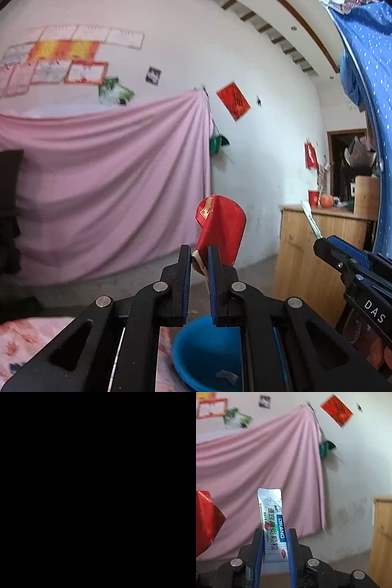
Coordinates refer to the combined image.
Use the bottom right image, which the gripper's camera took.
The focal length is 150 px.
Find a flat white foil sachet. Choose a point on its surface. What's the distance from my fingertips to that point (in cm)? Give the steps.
Where the fingertips would meet: at (275, 537), depth ~ 12.9 cm
Flat white foil sachet: at (273, 527), depth ~ 12.1 cm
Forward = object depth - fingertip depth = 12.1 - 12.9 = -0.8 cm
Right of the fingertips ~ -0.1 cm
Down from the fingertips ~ -1.2 cm
Distance = sqrt(forward**2 + right**2 + down**2) = sqrt((-0.8)**2 + (-0.1)**2 + (-1.2)**2) = 1.4 cm
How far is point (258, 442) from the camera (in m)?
1.144
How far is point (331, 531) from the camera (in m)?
1.334
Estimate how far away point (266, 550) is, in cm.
11.0
